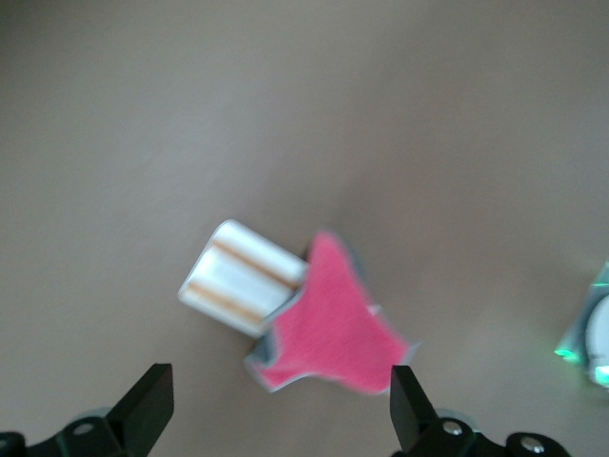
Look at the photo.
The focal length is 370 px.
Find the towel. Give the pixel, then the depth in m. <331, 328>, 0.392 metres
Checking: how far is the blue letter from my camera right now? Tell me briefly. I can't find the blue letter in this picture.
